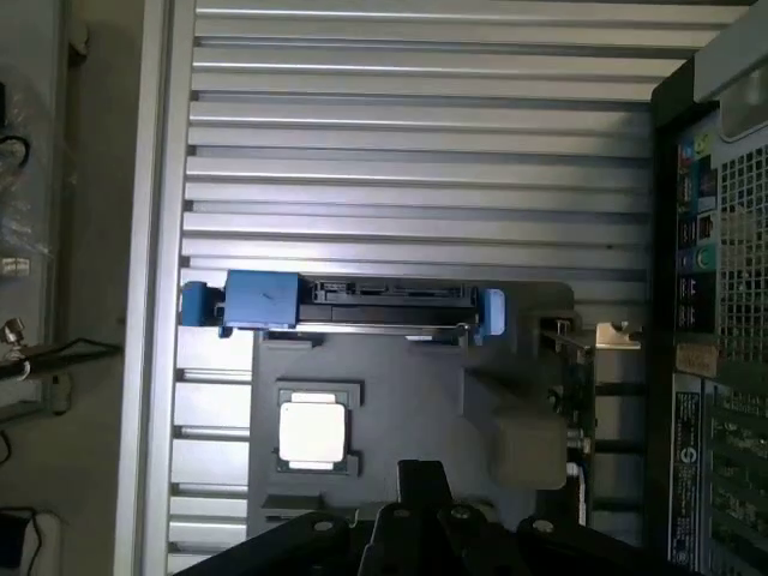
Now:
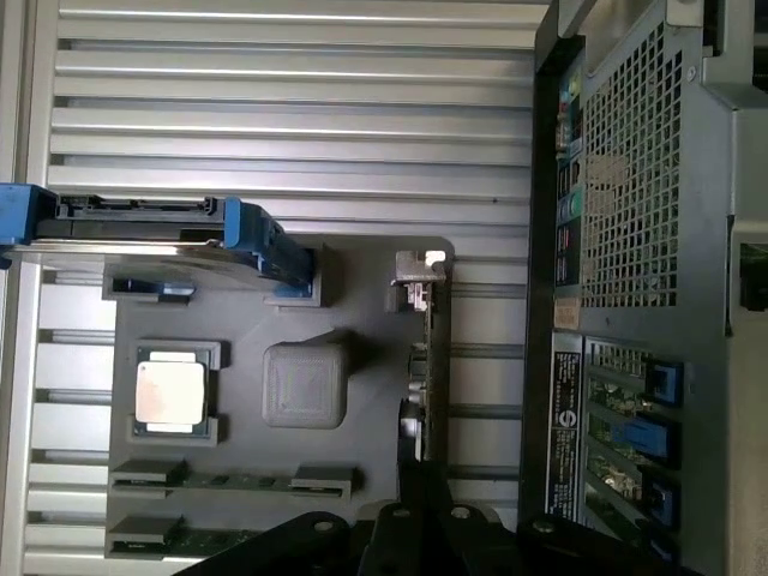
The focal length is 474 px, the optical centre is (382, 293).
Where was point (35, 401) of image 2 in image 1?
[173, 437]
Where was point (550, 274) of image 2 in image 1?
[671, 319]
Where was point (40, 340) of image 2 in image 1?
[176, 379]
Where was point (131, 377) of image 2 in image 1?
[273, 417]
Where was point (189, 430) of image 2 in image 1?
[329, 467]
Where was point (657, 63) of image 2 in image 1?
out of view
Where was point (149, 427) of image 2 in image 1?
[291, 465]
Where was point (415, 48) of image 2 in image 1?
[534, 101]
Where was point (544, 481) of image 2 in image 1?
[667, 515]
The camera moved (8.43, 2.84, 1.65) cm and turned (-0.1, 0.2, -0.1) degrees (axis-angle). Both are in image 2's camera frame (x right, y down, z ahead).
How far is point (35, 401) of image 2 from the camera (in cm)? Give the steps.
In image 1: (173, 437)
Lens distortion: small
With the camera's turn undone = (173, 437) rotated by (0.1, -0.2, 0.1) degrees = (171, 436)
Shift in x = 171 − 35 = 136 px
Pixels from centre = 171 − 382 = -211 px
Depth = (focal length × move right − pixels from centre × move ahead) / shift = (474 × 8.43 − (-211) × 1.65) / 136 = (3995.82 − (-348.15)) / 136 = 4343.97 / 136 = 31.9 cm
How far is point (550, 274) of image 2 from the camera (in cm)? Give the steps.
In image 1: (671, 319)
Lens distortion: small
With the camera's turn undone = (671, 319) rotated by (0.1, -0.2, 0.1) degrees = (669, 319)
Shift in x = 669 − 550 = 119 px
Pixels from centre = 669 − 382 = 287 px
Depth = (focal length × move right − pixels from centre × move ahead) / shift = (474 × 8.43 − 287 × 1.65) / 119 = (3995.82 − 473.55) / 119 = 3522.27 / 119 = 29.6 cm
